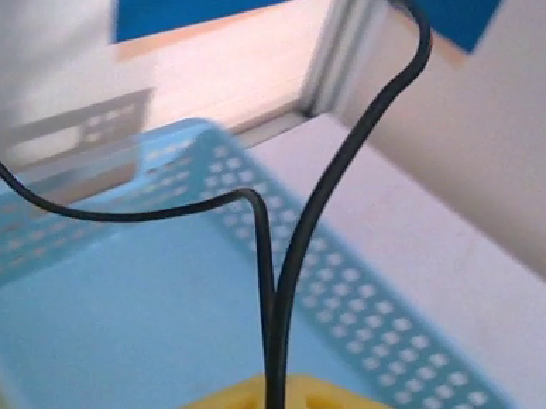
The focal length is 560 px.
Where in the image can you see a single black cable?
[278,339]

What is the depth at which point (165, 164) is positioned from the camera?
16.05 inches

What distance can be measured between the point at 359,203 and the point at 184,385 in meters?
0.245

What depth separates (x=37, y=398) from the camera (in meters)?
0.321

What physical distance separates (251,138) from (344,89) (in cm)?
12.5

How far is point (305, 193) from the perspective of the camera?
511mm

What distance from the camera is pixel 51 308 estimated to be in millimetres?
362

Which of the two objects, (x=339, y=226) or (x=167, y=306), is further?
(x=339, y=226)

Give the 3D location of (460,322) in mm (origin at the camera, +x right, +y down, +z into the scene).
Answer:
(152, 96, 451)

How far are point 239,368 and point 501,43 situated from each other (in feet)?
1.164

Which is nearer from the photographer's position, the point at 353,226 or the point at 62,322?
the point at 62,322

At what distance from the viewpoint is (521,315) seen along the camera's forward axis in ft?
1.552

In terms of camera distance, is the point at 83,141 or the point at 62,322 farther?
the point at 83,141

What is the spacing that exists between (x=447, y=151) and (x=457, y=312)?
17.8 cm

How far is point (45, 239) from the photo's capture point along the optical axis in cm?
36.7

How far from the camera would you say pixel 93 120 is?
0.408 m

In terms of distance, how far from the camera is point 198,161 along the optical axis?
423 mm

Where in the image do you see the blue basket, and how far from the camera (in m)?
[146, 346], 0.363 m

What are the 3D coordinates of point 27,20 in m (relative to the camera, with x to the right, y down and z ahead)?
(-0.141, -0.106, 0.315)
